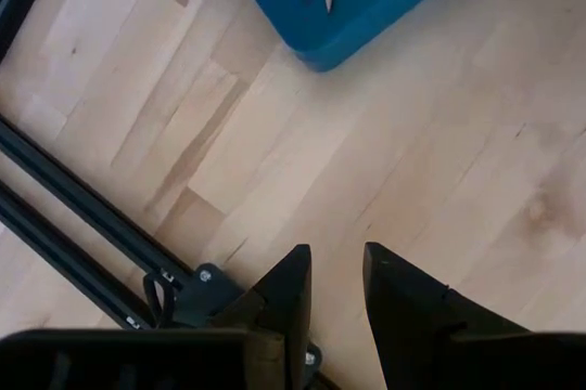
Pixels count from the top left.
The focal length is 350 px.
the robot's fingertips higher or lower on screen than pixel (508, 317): higher
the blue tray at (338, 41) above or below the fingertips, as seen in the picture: above
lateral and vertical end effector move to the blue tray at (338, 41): 0.018 m to the right, 0.074 m up
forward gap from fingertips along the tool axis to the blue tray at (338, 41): 0.165 m
